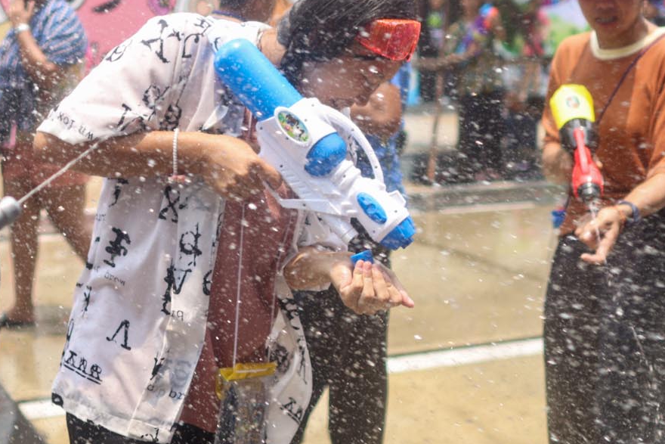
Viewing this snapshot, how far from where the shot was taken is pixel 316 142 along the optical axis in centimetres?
187

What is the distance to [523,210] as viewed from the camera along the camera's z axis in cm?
862

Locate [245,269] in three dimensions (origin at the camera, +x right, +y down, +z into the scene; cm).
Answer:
(-17, 9, 201)

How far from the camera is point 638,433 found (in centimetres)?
320

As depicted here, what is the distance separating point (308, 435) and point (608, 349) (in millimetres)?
1472

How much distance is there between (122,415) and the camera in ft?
6.28

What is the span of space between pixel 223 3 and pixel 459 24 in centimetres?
656

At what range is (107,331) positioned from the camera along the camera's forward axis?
1.95 meters

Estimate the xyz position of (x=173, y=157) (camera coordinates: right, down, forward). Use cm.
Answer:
(-30, -12, 191)

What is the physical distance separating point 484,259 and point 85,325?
5.25m

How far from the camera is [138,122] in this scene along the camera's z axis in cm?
194

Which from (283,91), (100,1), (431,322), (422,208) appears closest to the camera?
(283,91)

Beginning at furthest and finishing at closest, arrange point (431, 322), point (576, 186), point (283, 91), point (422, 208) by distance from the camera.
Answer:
point (422, 208) > point (431, 322) > point (576, 186) > point (283, 91)

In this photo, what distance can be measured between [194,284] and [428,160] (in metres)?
8.42

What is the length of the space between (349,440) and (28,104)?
2.34 m

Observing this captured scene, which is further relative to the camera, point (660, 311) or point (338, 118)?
point (660, 311)

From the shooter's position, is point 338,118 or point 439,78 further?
point 439,78

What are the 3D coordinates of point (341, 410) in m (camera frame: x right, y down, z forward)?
(0.03, 0.62, 3.45)

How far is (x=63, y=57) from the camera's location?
4661 mm

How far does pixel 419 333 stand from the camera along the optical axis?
5.45m

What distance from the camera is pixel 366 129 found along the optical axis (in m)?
3.05

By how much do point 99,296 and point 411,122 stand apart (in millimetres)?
12328

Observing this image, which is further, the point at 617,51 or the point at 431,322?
the point at 431,322
